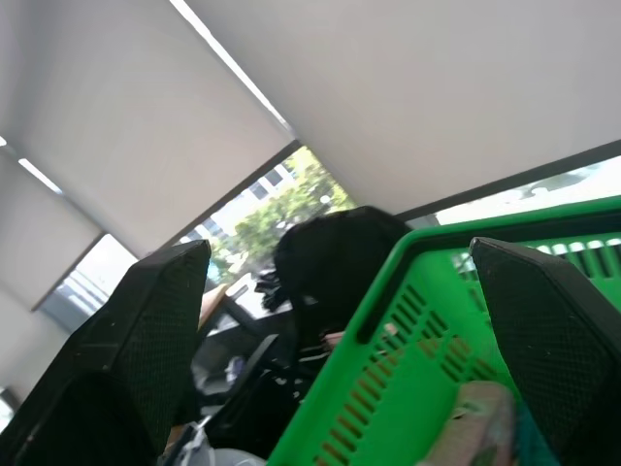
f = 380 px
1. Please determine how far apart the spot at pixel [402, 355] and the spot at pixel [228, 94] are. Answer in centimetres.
91.7 cm
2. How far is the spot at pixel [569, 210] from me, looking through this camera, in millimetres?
284 mm
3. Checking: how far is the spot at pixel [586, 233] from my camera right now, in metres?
0.275 m
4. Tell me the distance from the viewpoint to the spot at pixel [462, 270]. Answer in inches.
15.0 in
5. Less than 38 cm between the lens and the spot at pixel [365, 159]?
no
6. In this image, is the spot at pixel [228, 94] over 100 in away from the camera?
no
